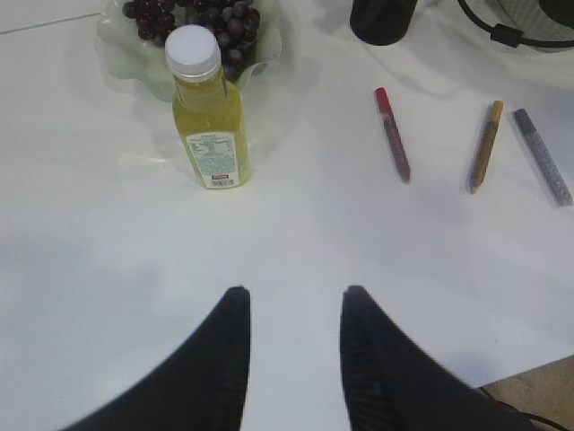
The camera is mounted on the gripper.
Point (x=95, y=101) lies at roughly 554 mm from the camera.
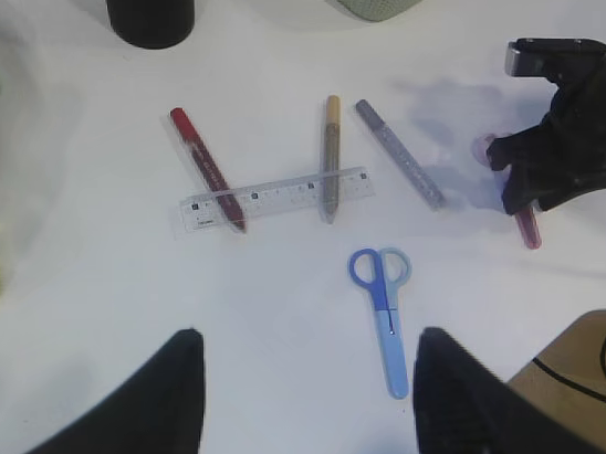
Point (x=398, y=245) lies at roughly 474 mm from the camera.
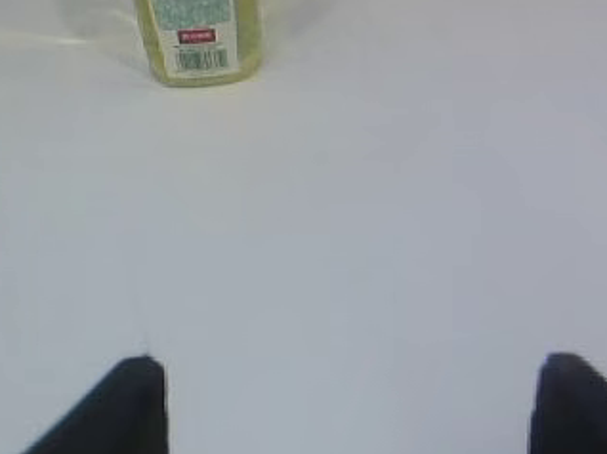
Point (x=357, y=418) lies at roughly 377 mm from the camera.
